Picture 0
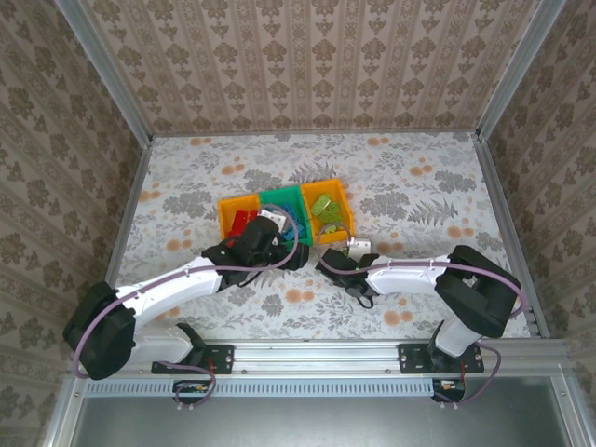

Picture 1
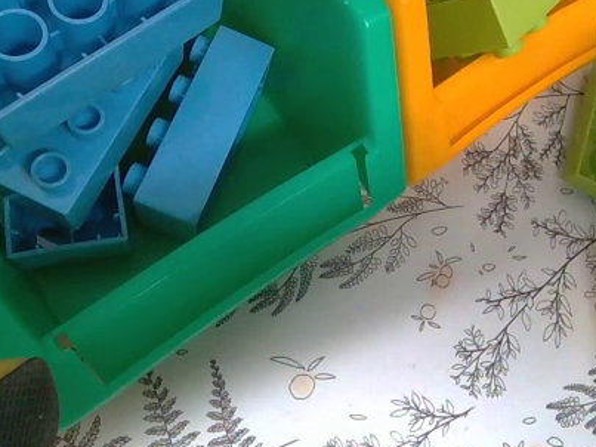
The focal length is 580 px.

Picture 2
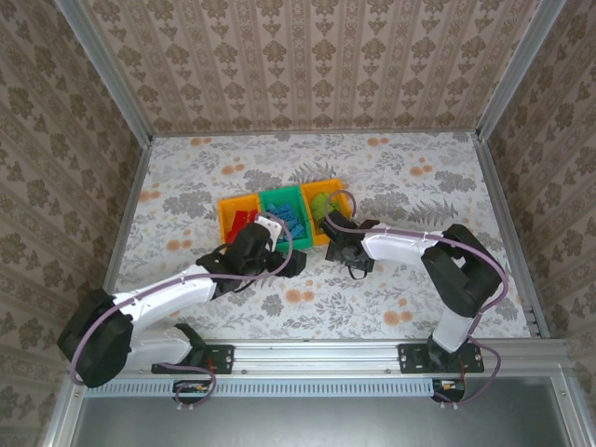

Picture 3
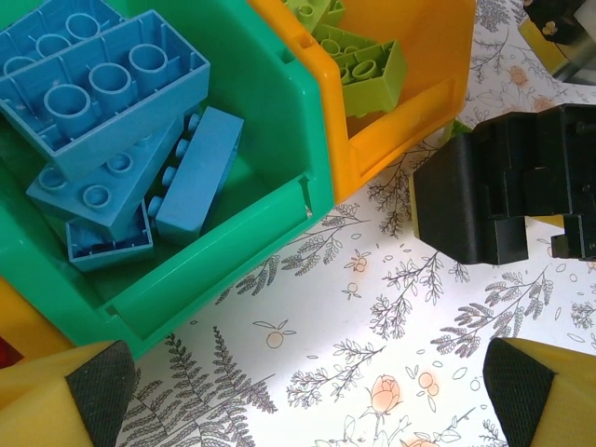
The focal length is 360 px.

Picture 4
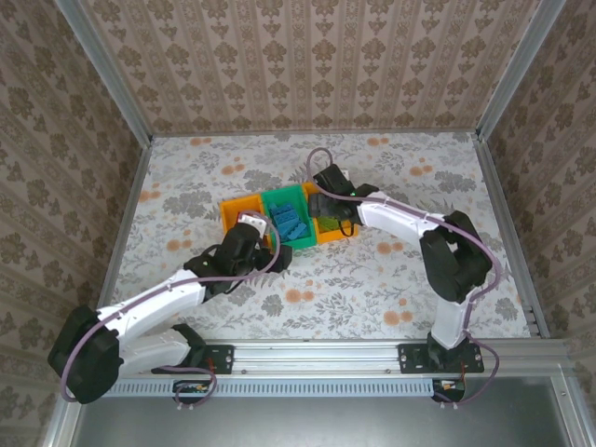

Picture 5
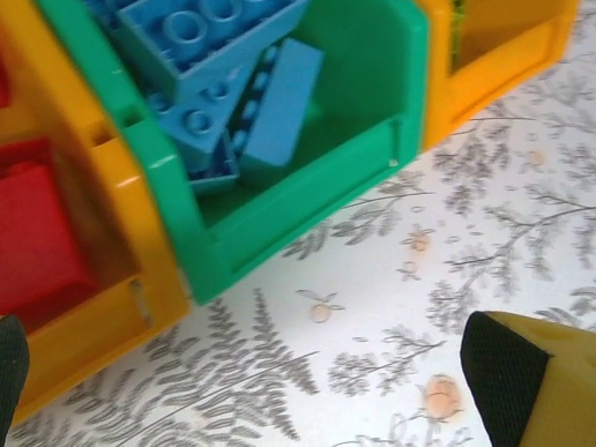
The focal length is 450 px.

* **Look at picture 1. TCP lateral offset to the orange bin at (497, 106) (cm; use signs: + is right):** 5.8
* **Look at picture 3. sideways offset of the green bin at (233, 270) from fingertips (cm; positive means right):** -3.1
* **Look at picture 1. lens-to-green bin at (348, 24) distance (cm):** 14.8
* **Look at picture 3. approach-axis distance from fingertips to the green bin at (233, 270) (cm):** 6.1
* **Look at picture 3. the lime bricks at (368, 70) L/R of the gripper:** right
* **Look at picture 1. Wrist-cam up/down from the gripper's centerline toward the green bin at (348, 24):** up
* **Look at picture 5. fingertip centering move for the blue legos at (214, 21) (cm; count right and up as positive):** -0.9, 5.1
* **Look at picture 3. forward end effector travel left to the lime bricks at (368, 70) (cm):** 13.7
